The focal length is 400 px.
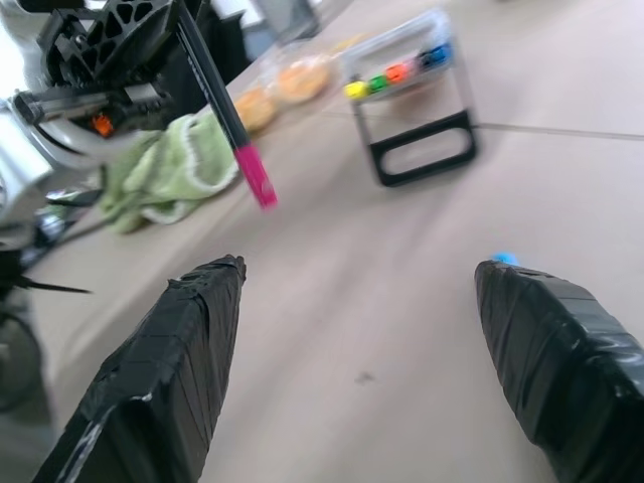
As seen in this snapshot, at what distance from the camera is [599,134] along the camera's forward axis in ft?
0.80

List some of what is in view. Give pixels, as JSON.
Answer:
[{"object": "pink-capped pen", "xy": [229, 119]}, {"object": "pen holder", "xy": [419, 111]}]

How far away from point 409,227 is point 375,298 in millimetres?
57

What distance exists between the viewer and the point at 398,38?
28.2 cm

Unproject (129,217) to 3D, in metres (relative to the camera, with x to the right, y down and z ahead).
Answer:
(-0.221, -0.028, 0.465)

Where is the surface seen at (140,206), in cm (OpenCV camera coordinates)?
(-20.2, -4.0, 45.4)

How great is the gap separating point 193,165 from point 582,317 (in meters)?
0.42

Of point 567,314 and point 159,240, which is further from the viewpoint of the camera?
point 159,240

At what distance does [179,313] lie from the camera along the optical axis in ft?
0.22

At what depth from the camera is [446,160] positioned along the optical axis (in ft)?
0.93

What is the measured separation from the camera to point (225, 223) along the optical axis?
0.40 metres

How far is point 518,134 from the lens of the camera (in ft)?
0.91

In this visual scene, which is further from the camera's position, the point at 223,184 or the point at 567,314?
the point at 223,184

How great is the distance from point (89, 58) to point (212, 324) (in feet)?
0.57

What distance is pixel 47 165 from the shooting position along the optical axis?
0.22 m

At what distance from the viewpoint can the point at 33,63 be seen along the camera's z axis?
194 mm

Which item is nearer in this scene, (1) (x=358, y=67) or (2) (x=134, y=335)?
(2) (x=134, y=335)

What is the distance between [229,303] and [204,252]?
0.31 meters
